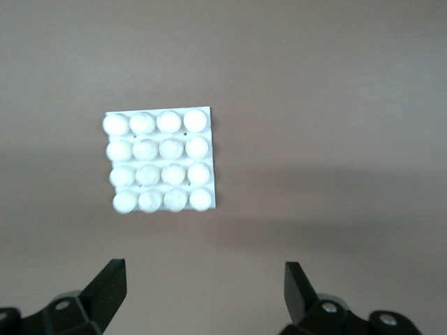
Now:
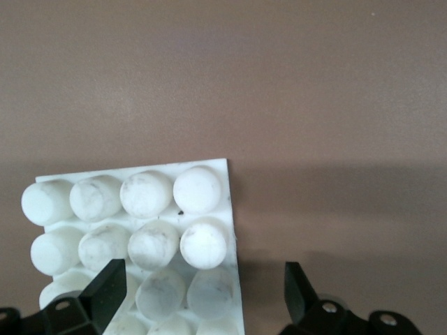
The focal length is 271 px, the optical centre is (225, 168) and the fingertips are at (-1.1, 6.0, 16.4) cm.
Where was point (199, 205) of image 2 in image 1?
[196, 127]
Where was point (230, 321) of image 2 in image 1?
[208, 190]
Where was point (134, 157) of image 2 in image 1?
[161, 103]
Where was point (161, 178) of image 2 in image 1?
[177, 114]
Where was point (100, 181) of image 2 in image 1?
[146, 113]
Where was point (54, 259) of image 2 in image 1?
[119, 154]
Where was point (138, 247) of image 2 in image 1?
[165, 147]
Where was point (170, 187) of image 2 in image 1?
[181, 118]
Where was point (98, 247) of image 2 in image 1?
[144, 147]
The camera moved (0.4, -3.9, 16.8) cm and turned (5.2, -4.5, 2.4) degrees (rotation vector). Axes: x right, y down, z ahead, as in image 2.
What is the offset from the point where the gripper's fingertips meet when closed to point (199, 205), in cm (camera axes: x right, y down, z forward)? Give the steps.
In image 1: (196, 127)
Lens distortion: small
Corrected for the turn = (196, 127) rotated by (-5.2, 4.5, -2.4) degrees = (216, 153)
Shift in y = 153 - 205 = -52 px
Pixels from centre = 153 - 168 = -15 px
Depth = (focal length · move down - pixels from centre · move ahead) / shift = (271 · (-3.9) - (-15) · 16.8) / (-52) = (-1056.9 - (-252)) / (-52) = -804.9 / (-52) = 15.5 cm
Right of the camera = (x - centre x) · depth / focal length = (199 - 225) · 15.5 / 271 = -1.5 cm
Down from the camera = (y - centre y) · depth / focal length = (205 - 168) · 15.5 / 271 = 2.1 cm
From the fingertips = (right, down, depth) - fingertips = (-1.5, 2.1, 15.5) - (-1.1, 6.0, 16.4) = (-0.4, -3.9, -0.9) cm
Between the fingers? no
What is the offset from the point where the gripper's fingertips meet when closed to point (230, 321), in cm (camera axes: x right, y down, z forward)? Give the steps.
In image 1: (208, 190)
Lens distortion: small
Corrected for the turn = (208, 190) rotated by (-5.2, 4.5, -2.4) degrees = (231, 215)
Shift in y = 215 - 321 = -106 px
Pixels from centre = 215 - 168 = 47 px
Depth = (focal length · move down - pixels from centre · move ahead) / shift = (271 · (-3.9) - 47 · 16.8) / (-106) = (-1056.9 - 789.6) / (-106) = -1846.5 / (-106) = 17.4 cm
Right of the camera = (x - centre x) · depth / focal length = (230 - 225) · 17.4 / 271 = 0.3 cm
Down from the camera = (y - centre y) · depth / focal length = (321 - 168) · 17.4 / 271 = 9.8 cm
From the fingertips = (right, down, depth) - fingertips = (0.3, 9.8, 17.4) - (-1.1, 6.0, 16.4) = (1.4, 3.8, 1.0) cm
Between the fingers? no
